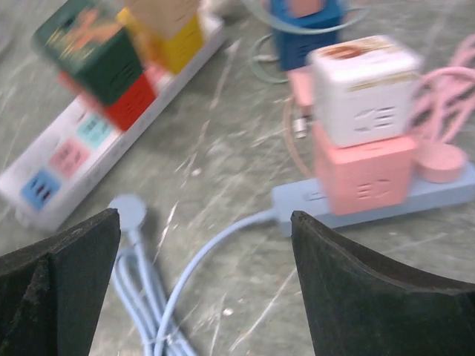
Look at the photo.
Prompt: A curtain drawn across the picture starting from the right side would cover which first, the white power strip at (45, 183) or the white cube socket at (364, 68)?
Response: the white cube socket

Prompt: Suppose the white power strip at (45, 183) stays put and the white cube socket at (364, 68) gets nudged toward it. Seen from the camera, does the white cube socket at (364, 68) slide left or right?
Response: left

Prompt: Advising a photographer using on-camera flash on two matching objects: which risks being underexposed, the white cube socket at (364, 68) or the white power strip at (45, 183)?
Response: the white power strip

